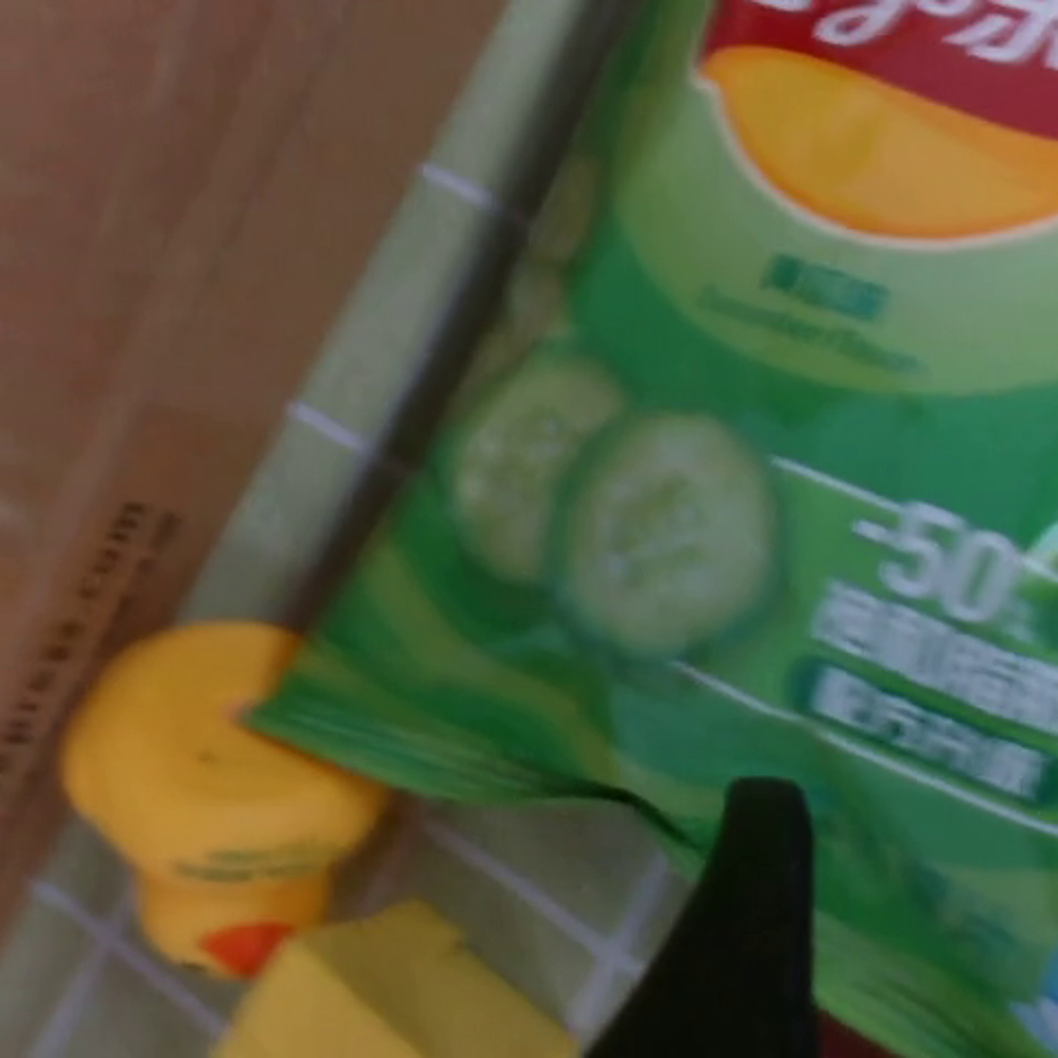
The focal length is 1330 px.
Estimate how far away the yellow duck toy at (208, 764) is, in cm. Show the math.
Actual size: about 5.2 cm
Opposite edges: (133, 643), (308, 927)
Apparent size = sqrt((308 - 133)^2 + (927 - 643)^2) = 334 px
Distance from the camera = focal length * actual size / apparent size = 1330 * 5.2 / 334 = 20.7 cm
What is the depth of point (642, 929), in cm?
22.1
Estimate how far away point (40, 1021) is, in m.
0.246
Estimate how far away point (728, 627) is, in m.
0.174
